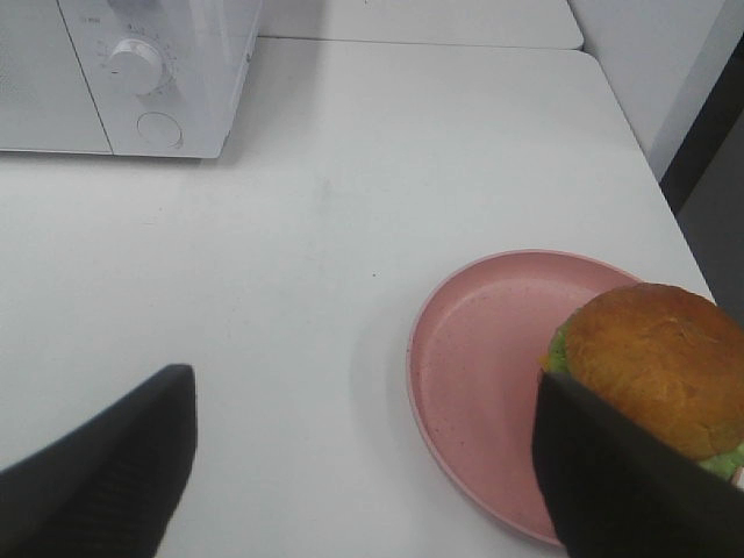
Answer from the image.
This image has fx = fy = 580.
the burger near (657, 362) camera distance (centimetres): 30.0
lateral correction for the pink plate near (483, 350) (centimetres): right: 8.2
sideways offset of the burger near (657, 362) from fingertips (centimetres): right: 14.9
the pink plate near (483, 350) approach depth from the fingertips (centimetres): 25.3
